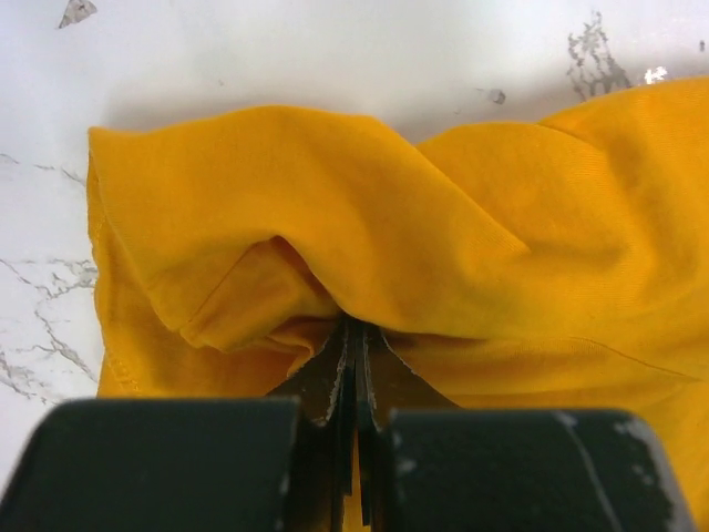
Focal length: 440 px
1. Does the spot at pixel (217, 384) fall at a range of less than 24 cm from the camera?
yes
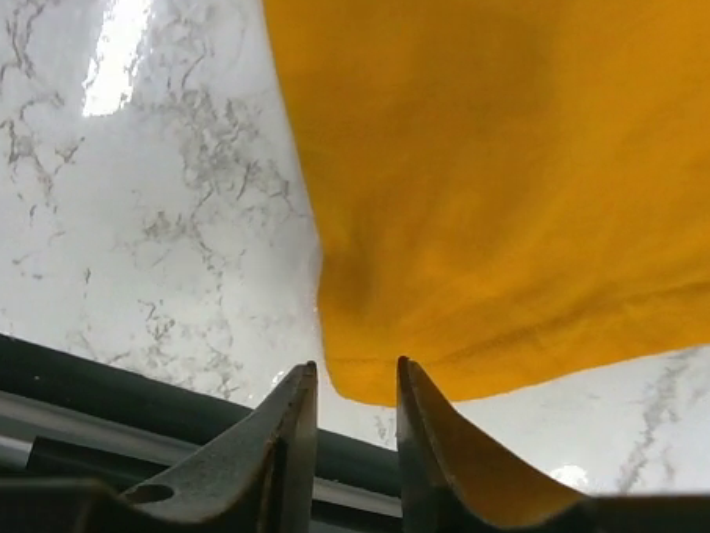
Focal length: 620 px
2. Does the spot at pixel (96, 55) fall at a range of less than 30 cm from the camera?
yes
